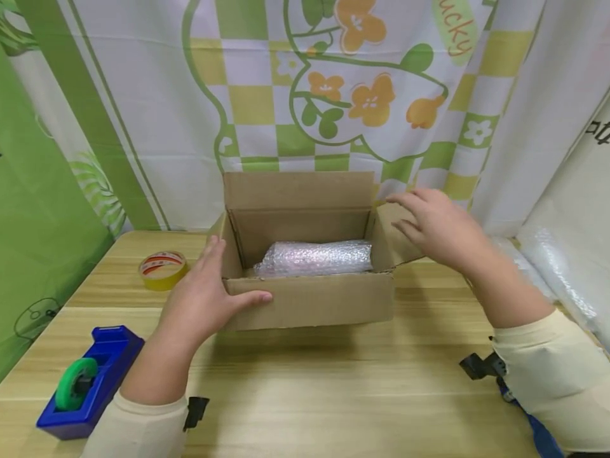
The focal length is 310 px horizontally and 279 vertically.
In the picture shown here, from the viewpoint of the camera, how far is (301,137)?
588 mm

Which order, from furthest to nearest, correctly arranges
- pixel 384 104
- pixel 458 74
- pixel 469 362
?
pixel 384 104
pixel 458 74
pixel 469 362

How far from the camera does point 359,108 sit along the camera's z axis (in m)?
0.558

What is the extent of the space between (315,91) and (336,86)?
0.119 feet

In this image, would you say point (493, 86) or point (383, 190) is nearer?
point (493, 86)

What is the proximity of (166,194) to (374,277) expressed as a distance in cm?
53.0

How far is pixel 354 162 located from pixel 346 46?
233 mm

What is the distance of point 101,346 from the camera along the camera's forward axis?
19.84 inches

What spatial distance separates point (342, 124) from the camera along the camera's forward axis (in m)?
0.569

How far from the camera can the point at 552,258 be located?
0.604 meters

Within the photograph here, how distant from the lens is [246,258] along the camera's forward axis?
0.652 m

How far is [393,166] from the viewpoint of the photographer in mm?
608

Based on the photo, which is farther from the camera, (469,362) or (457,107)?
(457,107)

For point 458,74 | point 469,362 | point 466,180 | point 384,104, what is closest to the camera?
point 469,362

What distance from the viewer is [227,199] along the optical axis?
54.0cm

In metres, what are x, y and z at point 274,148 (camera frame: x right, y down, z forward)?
(-0.059, -0.173, 0.603)

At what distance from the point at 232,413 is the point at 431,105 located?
2.056 ft

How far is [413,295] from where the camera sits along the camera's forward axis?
0.623 metres

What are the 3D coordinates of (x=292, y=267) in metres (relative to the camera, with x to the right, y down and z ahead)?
(-0.021, 0.077, 0.566)

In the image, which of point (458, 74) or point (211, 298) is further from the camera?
point (458, 74)

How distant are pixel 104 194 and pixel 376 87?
659mm

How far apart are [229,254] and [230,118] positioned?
27.0 cm

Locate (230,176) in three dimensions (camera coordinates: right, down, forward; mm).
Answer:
(-123, -96, 524)
